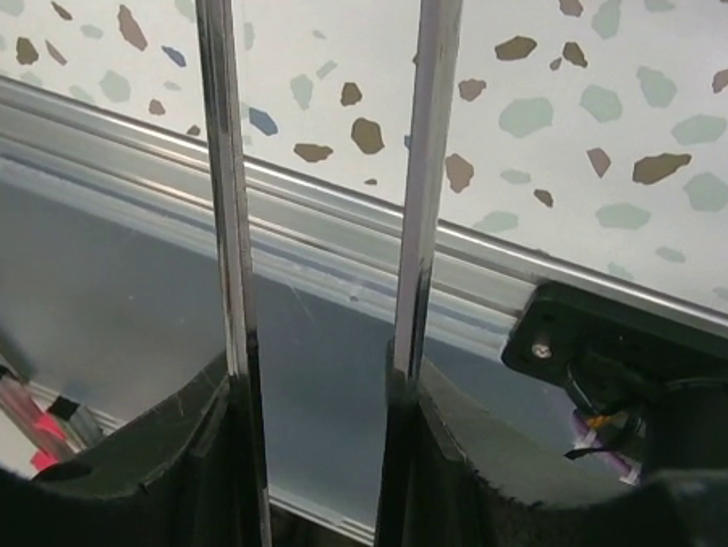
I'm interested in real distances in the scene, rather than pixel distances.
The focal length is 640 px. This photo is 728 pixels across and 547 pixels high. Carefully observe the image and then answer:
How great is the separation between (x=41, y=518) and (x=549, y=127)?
22.3 centimetres

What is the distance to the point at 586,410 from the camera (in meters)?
0.344

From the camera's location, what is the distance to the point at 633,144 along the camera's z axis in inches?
8.98

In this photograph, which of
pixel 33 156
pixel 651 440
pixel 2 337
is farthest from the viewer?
pixel 2 337

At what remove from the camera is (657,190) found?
9.43 inches

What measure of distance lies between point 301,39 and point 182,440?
0.193 metres

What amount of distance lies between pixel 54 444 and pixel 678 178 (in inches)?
35.89

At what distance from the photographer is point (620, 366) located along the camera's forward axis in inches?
12.29

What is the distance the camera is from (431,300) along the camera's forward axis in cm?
33.7

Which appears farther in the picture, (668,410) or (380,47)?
(668,410)

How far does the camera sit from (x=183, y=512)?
2.80 inches

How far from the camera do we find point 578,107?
0.736 feet

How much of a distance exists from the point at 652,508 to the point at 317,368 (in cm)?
41.2

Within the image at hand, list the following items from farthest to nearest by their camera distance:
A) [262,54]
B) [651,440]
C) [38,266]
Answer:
[38,266]
[651,440]
[262,54]

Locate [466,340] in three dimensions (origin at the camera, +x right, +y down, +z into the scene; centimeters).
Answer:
(5.6, 3.7, 35.1)

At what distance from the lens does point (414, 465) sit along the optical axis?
0.349 feet

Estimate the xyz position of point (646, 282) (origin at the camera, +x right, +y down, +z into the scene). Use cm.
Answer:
(12.0, 0.4, 27.8)

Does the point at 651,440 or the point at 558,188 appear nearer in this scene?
the point at 558,188

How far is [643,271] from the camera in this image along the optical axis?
0.273m

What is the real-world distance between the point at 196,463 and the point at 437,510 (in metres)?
0.033

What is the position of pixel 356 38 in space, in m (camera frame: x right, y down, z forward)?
(-0.003, -0.086, 0.232)

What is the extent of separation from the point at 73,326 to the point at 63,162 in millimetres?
244

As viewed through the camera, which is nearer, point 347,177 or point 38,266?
point 347,177
